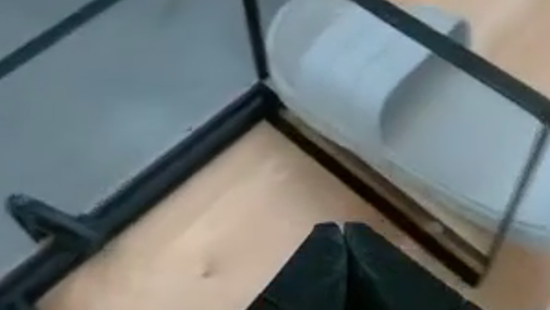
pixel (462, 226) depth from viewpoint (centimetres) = 35
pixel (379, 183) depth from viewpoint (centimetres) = 41
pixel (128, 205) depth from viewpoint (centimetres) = 43
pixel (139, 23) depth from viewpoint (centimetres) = 183
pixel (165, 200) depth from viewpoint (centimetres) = 44
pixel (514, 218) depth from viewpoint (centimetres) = 31
